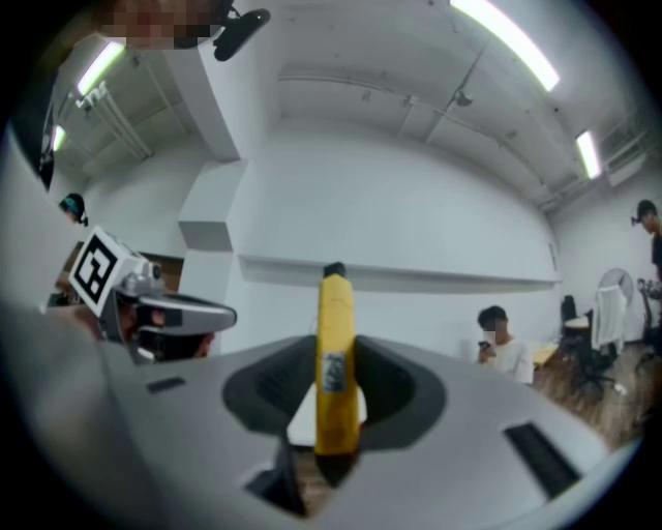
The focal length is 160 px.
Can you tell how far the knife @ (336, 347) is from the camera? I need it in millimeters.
It's 107 mm away.
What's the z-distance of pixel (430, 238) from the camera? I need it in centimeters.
It's about 107.3 cm away.
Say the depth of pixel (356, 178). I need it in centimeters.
It's 114.2 cm away.
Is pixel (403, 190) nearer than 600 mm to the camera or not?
no
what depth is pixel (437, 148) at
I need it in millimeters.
About 1443 mm.
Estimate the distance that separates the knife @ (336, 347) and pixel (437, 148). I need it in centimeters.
234.6 cm
